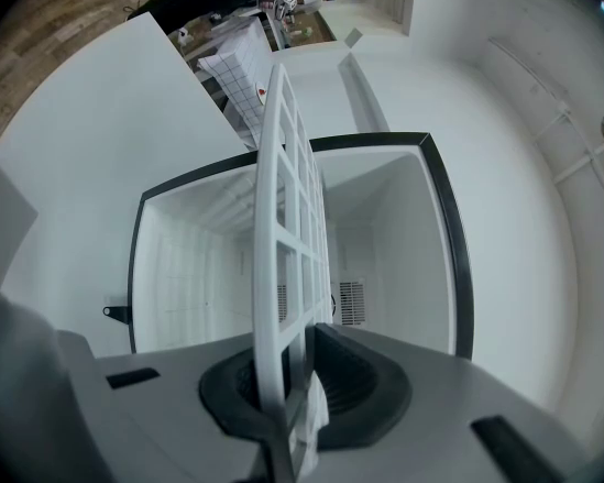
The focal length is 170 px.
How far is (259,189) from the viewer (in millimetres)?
65

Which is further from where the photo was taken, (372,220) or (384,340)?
(372,220)

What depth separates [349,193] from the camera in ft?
0.694

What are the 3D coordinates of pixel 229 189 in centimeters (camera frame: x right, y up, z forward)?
(-9.0, 6.5, 19.3)

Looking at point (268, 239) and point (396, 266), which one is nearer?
point (268, 239)

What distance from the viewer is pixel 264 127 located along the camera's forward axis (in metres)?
0.074

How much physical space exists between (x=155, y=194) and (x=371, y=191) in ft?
0.940

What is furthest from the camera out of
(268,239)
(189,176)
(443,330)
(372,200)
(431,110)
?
(431,110)

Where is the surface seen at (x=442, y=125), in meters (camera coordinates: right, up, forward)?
(0.926, 0.775, 0.756)

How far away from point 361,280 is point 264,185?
0.267m

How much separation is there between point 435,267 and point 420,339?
10.2 cm

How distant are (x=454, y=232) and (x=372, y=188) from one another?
115 mm

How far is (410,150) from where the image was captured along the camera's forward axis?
139 mm

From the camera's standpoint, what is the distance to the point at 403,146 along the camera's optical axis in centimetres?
14.3

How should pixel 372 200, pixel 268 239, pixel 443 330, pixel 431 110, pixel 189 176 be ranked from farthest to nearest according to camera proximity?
1. pixel 431 110
2. pixel 372 200
3. pixel 189 176
4. pixel 443 330
5. pixel 268 239

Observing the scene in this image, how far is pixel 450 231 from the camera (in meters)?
0.119

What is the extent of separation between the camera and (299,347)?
0.240 ft

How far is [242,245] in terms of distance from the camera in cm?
32.7

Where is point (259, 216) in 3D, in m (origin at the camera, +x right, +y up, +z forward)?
(-0.017, 0.010, 0.062)

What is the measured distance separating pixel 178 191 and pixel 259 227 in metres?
0.181

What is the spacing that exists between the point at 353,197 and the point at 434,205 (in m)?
0.112

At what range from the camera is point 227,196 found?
0.672ft

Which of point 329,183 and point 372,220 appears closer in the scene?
point 329,183
